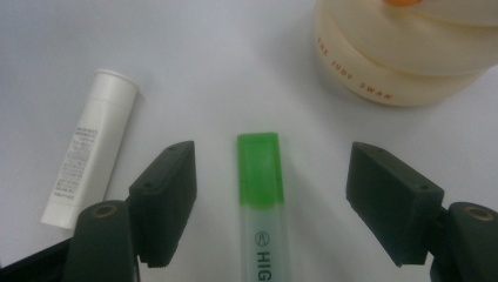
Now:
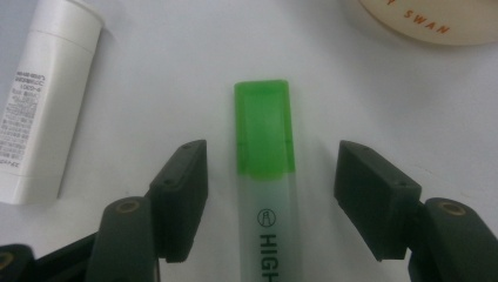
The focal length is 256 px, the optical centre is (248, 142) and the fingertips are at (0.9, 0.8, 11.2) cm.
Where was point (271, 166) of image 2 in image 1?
[265, 197]
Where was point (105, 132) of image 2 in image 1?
[135, 172]
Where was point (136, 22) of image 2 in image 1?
[163, 88]
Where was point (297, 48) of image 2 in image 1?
[286, 108]
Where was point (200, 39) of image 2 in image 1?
[211, 101]
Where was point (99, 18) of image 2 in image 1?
[135, 86]
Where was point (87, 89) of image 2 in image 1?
[123, 139]
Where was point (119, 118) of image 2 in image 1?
[147, 160]
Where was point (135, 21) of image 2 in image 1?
[162, 87]
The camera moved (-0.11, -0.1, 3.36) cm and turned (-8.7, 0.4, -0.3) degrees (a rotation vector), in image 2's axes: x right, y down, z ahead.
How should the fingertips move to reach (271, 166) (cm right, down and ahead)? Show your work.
In image 1: (265, 197)
Lens distortion: small
Without the rotation = (265, 197) rotated by (8.7, -0.4, 0.3) degrees = (263, 157)
Parallax in y = 157 - 166 = -9 px, too small to triangulate
Depth by eye ≈ 10.0 cm
Right of the camera = (x - centre x) * depth / focal length = (271 - 248) * 10.0 / 256 = 0.9 cm
Down from the camera = (y - centre y) * depth / focal length = (166 - 142) * 10.0 / 256 = 0.9 cm
From the fingertips = (right, down, depth) - fingertips = (0.9, 0.9, 10.0) - (0.9, 0.8, 11.2) = (0.0, 0.1, -1.2) cm
Between the fingers? yes
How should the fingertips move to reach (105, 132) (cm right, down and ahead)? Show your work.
In image 1: (135, 172)
Lens distortion: small
Without the rotation = (135, 172) rotated by (8.7, -0.4, 0.3) degrees = (133, 132)
Parallax in x = 133 - 105 = 28 px
Pixels from centre = 133 - 248 = -115 px
Depth = (focal length * move right - pixels from centre * move ahead) / parallax = (256 * (-0.11) - (-115) * 3.36) / 28 = (-28.16 - (-386.4)) / 28 = 358.24 / 28 = 12.8 cm
Right of the camera = (x - centre x) * depth / focal length = (105 - 248) * 12.8 / 256 = -7.2 cm
Down from the camera = (y - centre y) * depth / focal length = (132 - 142) * 12.8 / 256 = -0.5 cm
From the fingertips = (right, down, depth) - fingertips = (-7.2, -0.5, 12.8) - (0.9, 0.8, 11.2) = (-8.1, -1.3, 1.6) cm
Between the fingers? no
